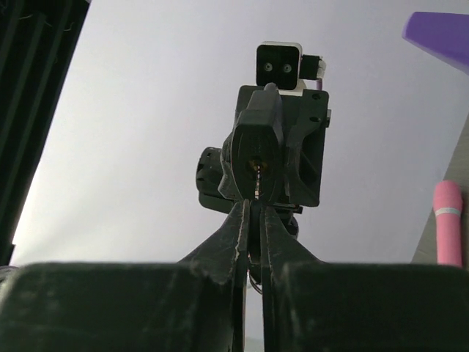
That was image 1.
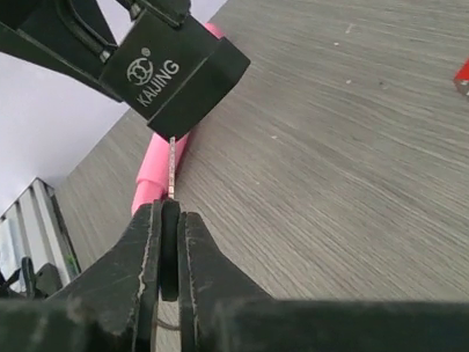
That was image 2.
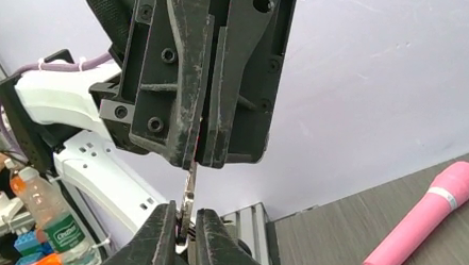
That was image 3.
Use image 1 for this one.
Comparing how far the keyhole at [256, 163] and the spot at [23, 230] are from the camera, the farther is the spot at [23, 230].
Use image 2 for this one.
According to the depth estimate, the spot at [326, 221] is 34 centimeters from the camera.
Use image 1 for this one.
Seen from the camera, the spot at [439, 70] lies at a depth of 67 centimeters.
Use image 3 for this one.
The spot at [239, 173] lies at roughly 81 centimeters from the camera.
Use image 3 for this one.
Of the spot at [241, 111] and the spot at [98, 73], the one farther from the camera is the spot at [98, 73].
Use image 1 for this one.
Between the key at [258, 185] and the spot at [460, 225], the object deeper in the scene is the spot at [460, 225].
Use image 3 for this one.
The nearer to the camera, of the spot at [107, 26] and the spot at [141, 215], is the spot at [107, 26].
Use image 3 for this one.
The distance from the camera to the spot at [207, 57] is 15 centimeters.
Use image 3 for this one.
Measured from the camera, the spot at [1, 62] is 73 centimeters away.
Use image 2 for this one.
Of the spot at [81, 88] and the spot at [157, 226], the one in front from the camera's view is the spot at [157, 226].
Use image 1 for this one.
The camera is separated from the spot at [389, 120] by 69 centimeters.
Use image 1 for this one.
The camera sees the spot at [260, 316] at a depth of 76 centimeters.
